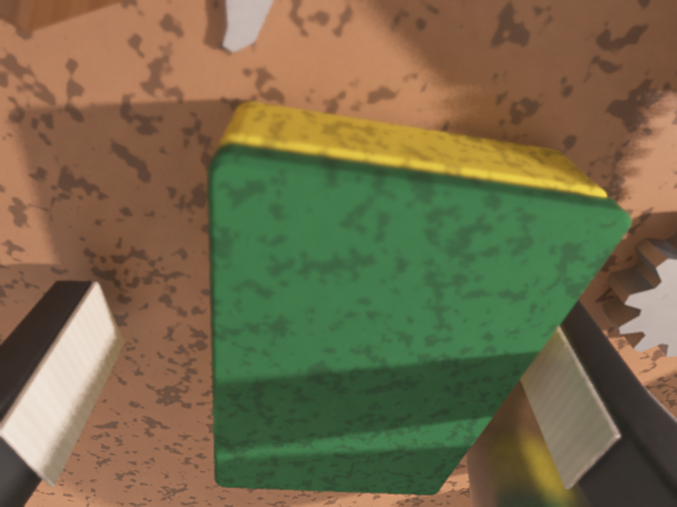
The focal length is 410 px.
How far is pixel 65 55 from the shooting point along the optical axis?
0.068 m

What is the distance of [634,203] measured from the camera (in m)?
0.090

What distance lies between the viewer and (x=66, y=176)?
0.082 metres

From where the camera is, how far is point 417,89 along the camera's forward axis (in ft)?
0.242

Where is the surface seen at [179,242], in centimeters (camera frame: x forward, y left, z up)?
(9.3, 3.6, 0.2)

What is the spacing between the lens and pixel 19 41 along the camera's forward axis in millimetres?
67

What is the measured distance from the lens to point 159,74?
71 mm

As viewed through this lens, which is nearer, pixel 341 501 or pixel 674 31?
pixel 674 31

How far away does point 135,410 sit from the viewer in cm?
13.2

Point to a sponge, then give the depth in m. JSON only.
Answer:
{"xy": [382, 293], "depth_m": 0.070}

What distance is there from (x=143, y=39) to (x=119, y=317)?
0.227 ft

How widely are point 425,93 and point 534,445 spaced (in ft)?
0.313

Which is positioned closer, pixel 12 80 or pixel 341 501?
pixel 12 80

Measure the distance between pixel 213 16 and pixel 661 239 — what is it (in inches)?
4.19

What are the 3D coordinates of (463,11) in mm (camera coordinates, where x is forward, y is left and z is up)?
(66, -20, 39)

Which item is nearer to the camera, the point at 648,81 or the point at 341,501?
the point at 648,81

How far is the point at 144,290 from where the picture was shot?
101 mm
